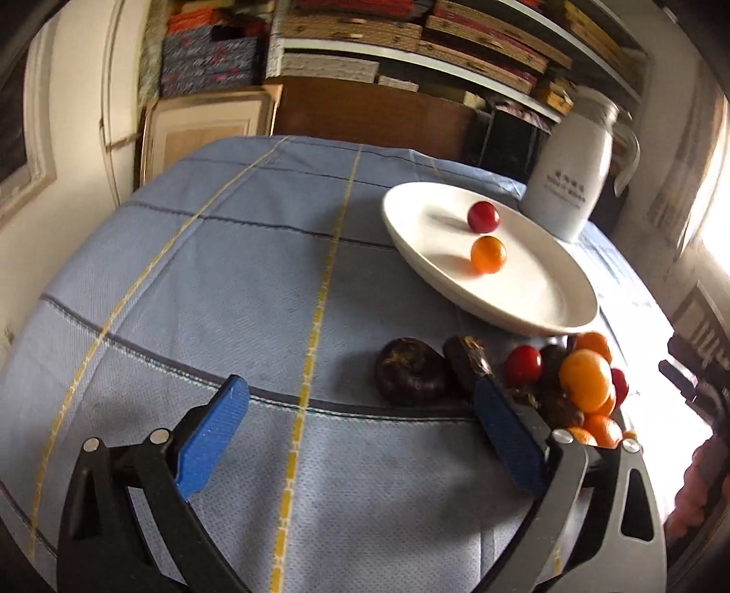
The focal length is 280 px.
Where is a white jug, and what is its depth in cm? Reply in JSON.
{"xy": [566, 182], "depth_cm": 35.4}
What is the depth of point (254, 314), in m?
0.18
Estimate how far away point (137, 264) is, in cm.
19.1
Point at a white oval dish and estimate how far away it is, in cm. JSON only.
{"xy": [541, 293], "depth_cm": 25.7}
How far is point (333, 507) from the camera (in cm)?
10.8
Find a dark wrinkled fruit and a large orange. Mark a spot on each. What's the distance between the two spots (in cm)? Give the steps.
Dark wrinkled fruit: pixel (409, 369), depth ~ 15.2 cm
Large orange: pixel (584, 373), depth ~ 12.8 cm
Difference in the image plane ~ 11.0 cm
Depth difference = 15.2 - 12.8 = 2.4 cm
Distance = sqrt(difference in the image plane**2 + depth difference**2) = sqrt(11.0**2 + 2.4**2) = 11.3 cm
